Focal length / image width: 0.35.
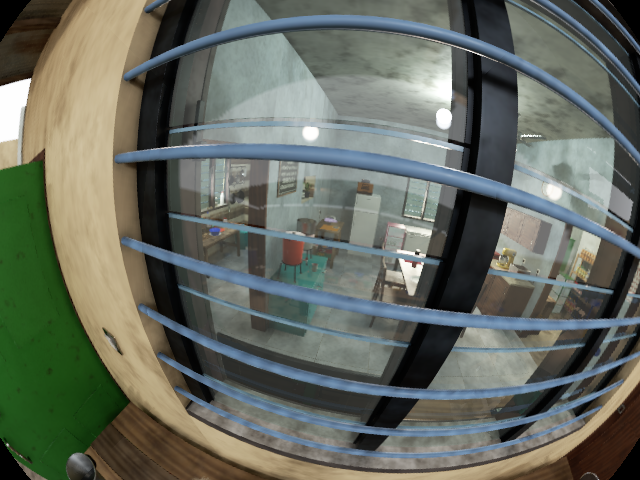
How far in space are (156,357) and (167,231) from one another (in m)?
0.325

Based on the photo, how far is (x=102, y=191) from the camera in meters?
0.278

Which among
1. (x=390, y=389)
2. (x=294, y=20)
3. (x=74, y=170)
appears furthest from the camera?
(x=74, y=170)

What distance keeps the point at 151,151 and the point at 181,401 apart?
0.682m

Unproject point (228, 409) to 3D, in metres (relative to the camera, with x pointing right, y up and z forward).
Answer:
(-0.284, -0.527, 0.526)

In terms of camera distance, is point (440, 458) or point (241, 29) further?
point (440, 458)

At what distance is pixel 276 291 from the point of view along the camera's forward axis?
247mm

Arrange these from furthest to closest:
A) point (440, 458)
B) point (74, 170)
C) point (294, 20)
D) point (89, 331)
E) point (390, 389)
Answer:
point (89, 331)
point (440, 458)
point (74, 170)
point (390, 389)
point (294, 20)

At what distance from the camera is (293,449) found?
1.430 ft

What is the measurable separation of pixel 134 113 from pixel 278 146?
32.8 centimetres

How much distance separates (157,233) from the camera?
0.337 metres

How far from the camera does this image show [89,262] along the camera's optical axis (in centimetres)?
37.2

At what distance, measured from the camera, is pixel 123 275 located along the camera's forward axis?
1.069ft

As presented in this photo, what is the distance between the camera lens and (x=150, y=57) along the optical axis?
0.775 ft

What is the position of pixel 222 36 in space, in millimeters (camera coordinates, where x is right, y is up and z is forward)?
(-113, 235, 169)

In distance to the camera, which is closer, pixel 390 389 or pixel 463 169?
pixel 463 169

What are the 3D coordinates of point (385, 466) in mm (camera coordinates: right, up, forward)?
(182, -629, 384)

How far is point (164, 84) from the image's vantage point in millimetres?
253

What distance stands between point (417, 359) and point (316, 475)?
67.1 cm

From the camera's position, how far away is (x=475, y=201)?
8.53 inches

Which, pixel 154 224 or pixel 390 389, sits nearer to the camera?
pixel 390 389

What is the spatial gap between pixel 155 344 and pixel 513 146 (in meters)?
0.748

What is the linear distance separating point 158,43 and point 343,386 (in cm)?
66.4
